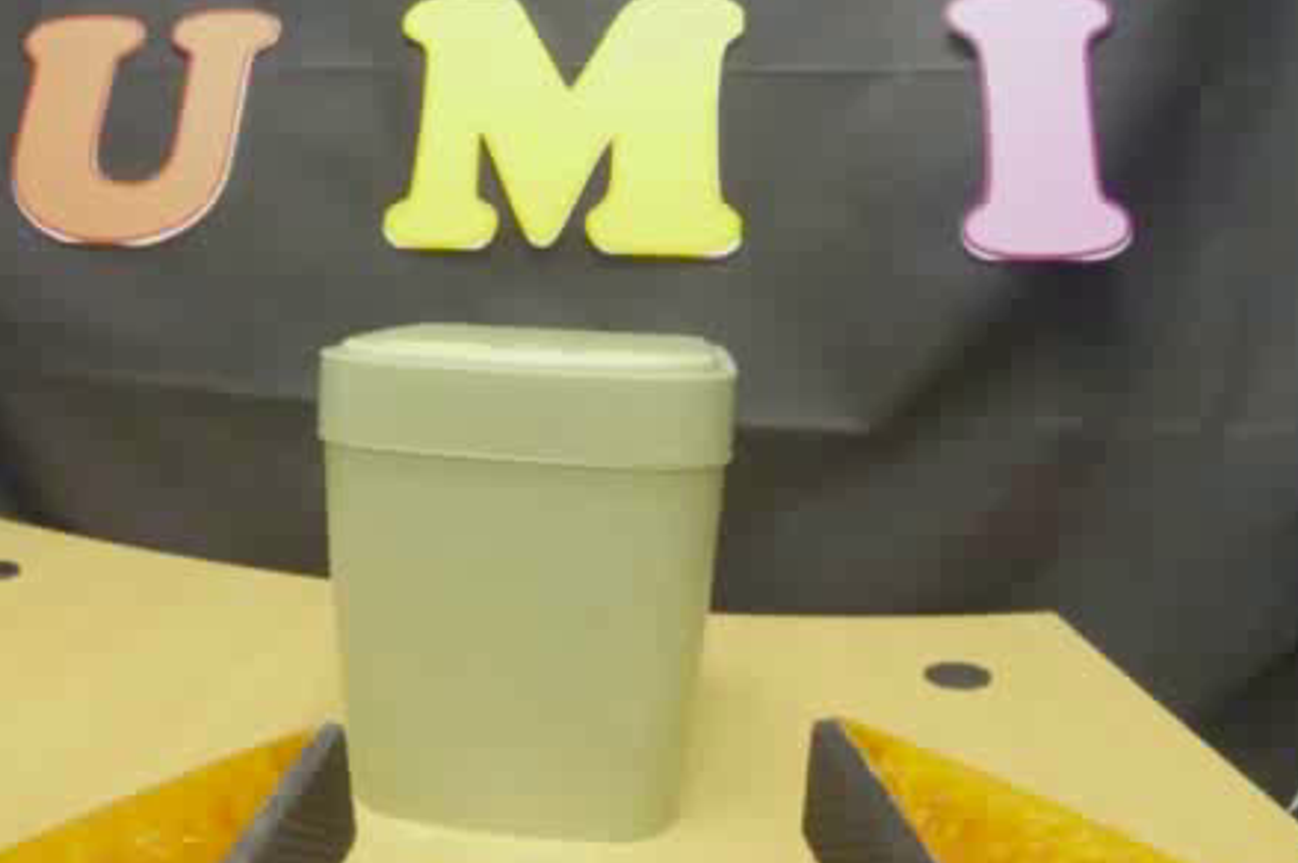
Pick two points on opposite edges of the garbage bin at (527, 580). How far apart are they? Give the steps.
True size ≈ 18.7 cm
Edges: (329, 574), (710, 591)
Apparent size = sqrt((710 - 329)^2 + (591 - 574)^2) = 381 px
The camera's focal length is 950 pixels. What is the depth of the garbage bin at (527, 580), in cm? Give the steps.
Distance from the camera = focal length * true size / apparent size = 950 * 18.7 / 381 = 46.6 cm
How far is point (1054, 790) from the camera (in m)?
0.483
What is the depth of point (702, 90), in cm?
89.3
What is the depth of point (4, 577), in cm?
75.1
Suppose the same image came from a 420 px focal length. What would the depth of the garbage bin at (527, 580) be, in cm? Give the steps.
Distance from the camera = focal length * true size / apparent size = 420 * 18.7 / 381 = 20.6 cm
